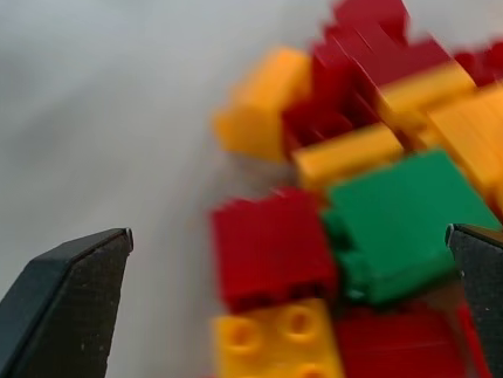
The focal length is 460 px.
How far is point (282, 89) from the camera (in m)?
0.159
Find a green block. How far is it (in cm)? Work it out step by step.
Pixel: (387, 217)
Edges: (334, 254), (481, 199)
Apparent size = sqrt((481 - 334)**2 + (254 - 199)**2) = 157 px
True size ~ 4.2 cm
Depth = focal length * true size / apparent size = 460 * 4.2 / 157 = 12.3 cm
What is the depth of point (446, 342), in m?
0.116
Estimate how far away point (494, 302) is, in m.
0.084
